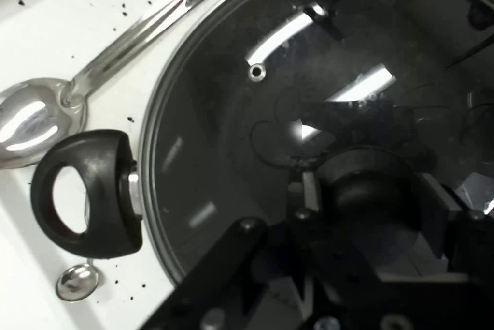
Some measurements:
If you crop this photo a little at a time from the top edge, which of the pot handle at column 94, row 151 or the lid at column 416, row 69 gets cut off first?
The lid.
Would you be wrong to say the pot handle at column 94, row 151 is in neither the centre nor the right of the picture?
No.
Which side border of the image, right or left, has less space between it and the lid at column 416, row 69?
Right.
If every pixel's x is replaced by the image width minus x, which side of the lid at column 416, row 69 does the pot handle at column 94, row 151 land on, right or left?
Right.
